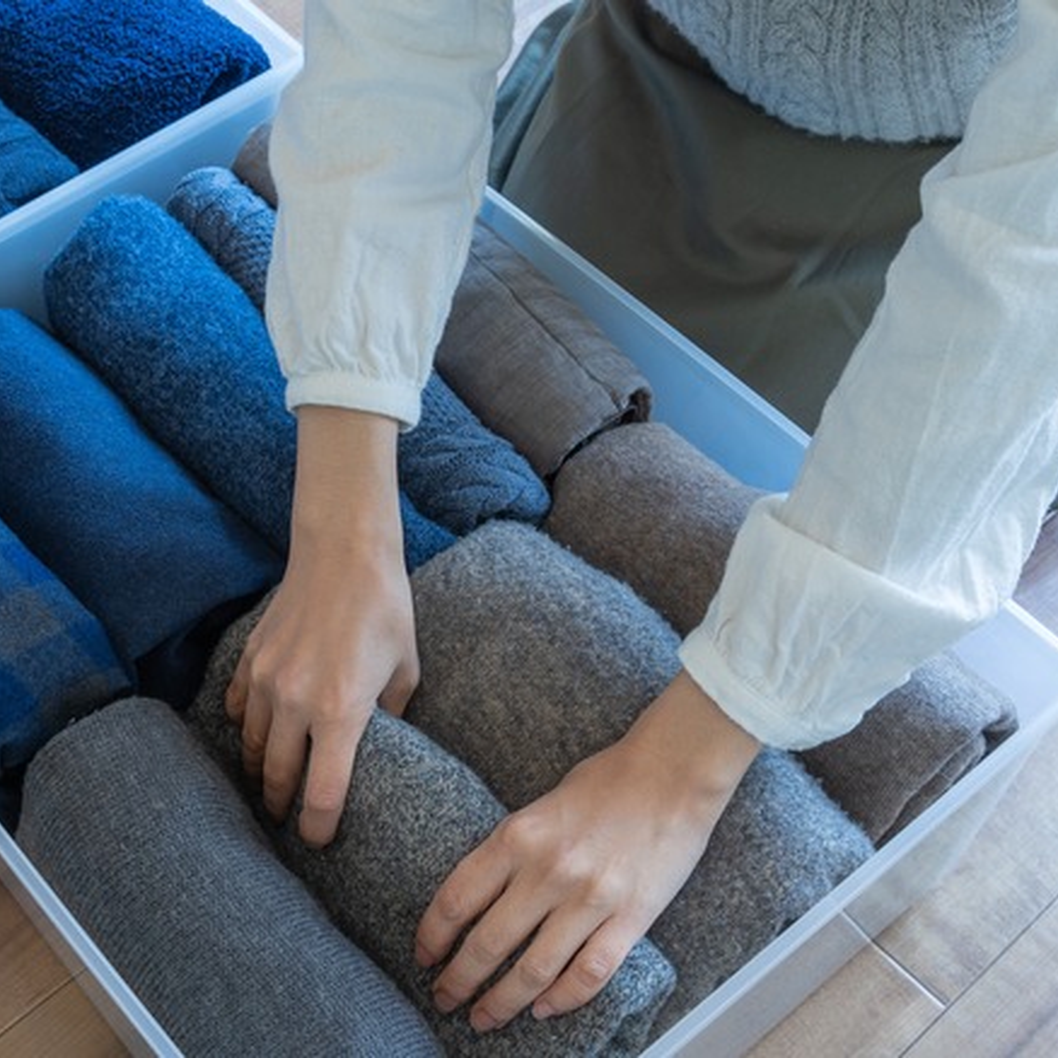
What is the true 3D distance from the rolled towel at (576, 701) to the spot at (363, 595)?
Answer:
around 11 cm
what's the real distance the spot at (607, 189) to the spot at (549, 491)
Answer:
around 24 cm
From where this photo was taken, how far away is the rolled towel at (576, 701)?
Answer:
around 142 cm
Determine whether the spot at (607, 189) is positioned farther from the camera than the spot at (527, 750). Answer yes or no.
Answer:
yes
